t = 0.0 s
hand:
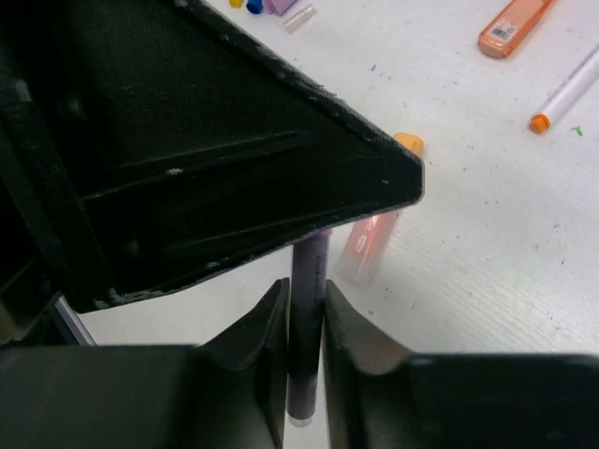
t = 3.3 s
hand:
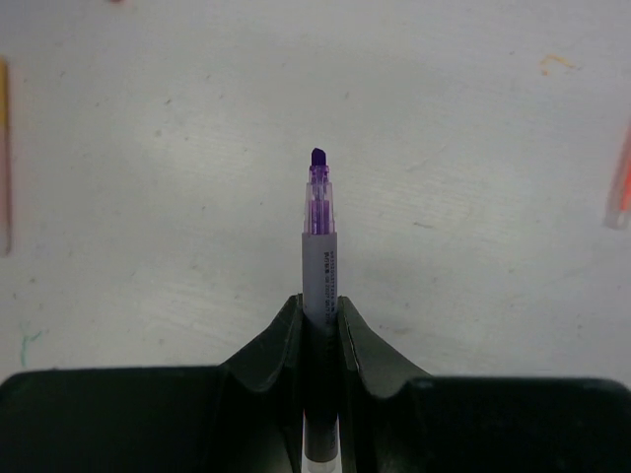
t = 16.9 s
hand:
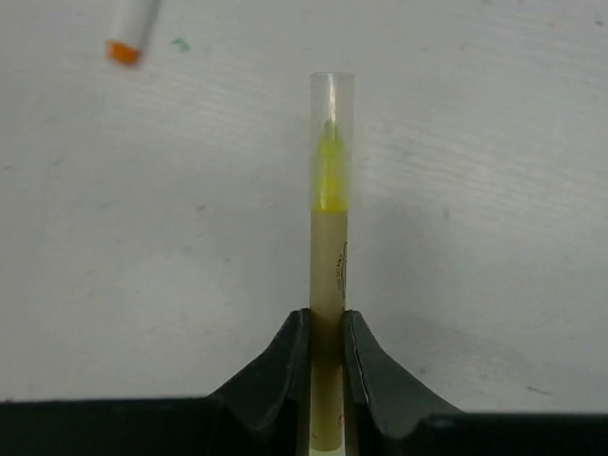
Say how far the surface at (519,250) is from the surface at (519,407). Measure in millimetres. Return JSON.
{"answer_mm": 65}

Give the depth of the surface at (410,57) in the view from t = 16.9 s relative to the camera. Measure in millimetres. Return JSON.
{"answer_mm": 190}

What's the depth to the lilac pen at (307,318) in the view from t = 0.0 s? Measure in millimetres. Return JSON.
{"answer_mm": 121}

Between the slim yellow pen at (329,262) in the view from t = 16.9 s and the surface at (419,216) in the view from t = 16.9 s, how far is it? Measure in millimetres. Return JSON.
{"answer_mm": 71}

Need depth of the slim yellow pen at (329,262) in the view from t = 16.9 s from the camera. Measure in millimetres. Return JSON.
{"answer_mm": 136}

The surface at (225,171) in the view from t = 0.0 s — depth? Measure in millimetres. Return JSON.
{"answer_mm": 80}

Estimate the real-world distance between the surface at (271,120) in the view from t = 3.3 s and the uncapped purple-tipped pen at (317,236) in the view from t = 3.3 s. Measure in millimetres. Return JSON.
{"answer_mm": 121}

